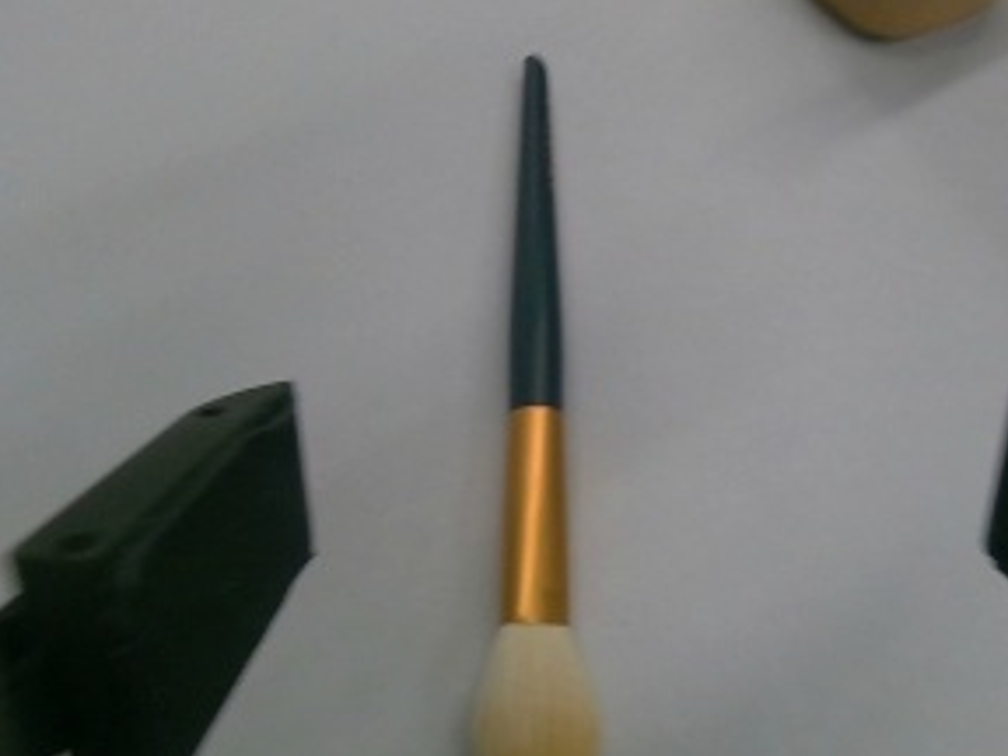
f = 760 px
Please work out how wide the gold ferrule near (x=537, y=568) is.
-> 0.013 m
